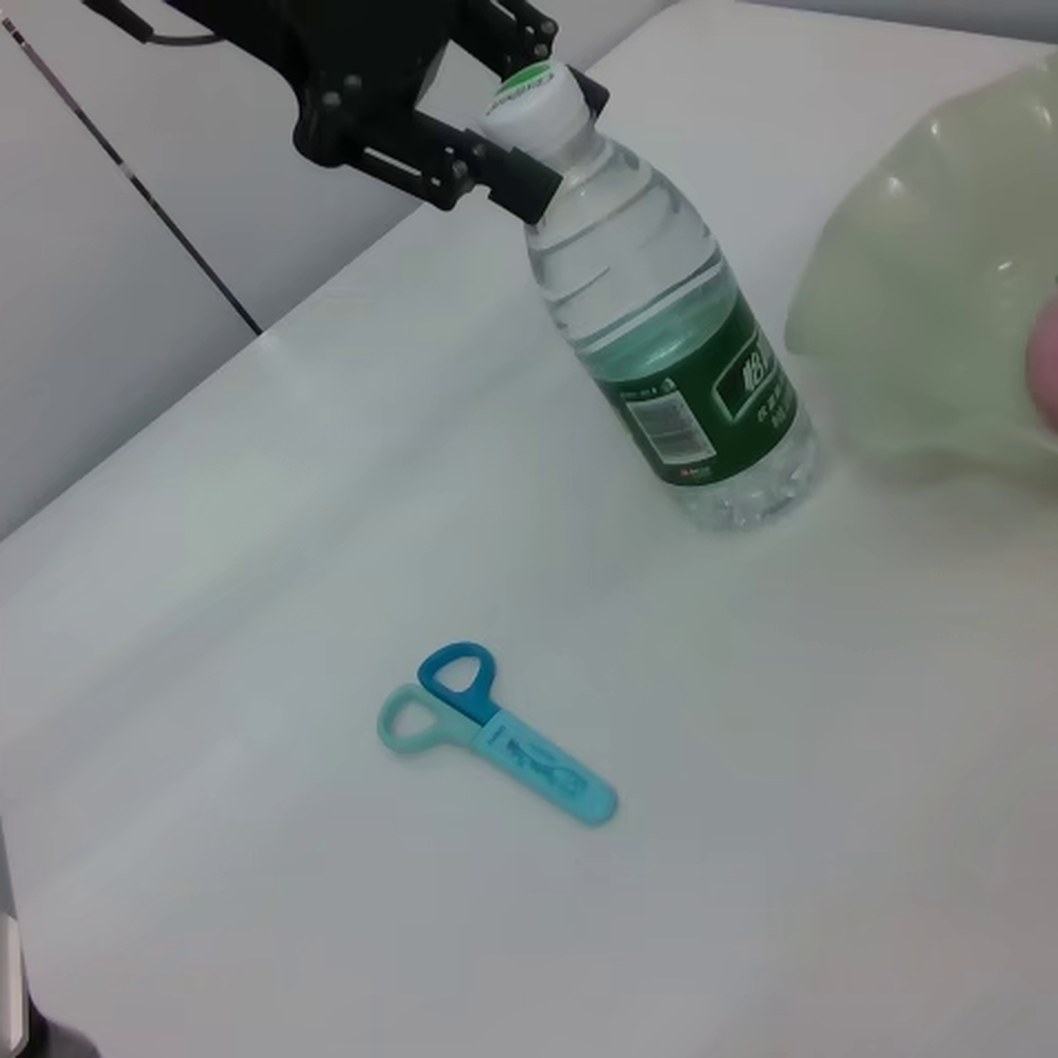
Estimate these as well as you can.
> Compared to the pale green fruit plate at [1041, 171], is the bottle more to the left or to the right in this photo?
Left.
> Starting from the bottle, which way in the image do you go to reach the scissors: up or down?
Down.
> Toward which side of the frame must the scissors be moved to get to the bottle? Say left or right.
Right.
